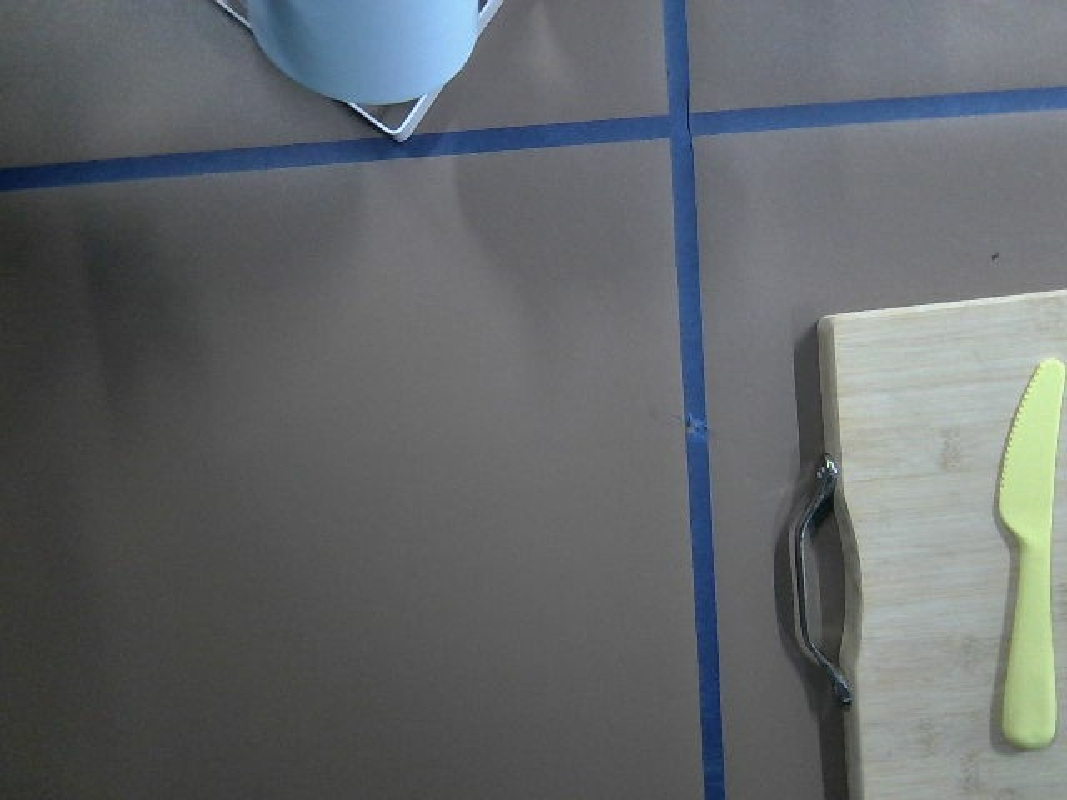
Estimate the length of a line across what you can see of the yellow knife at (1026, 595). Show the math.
Actual size ~ 16.8 cm
Opposite edges: (1023, 747), (1032, 370)
Size in pixels = sqrt((1032 - 1023)**2 + (747 - 370)**2) = 377 px
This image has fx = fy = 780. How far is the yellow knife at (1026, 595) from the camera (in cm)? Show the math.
Distance = focal length * actual size / size in pixels = 780 * 16.8 / 377 = 34.8 cm
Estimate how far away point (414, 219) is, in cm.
34.4
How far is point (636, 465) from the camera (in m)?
0.353
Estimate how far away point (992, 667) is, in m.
0.346
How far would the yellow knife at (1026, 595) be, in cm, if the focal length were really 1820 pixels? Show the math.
Distance = focal length * actual size / size in pixels = 1820 * 16.8 / 377 = 81.1 cm
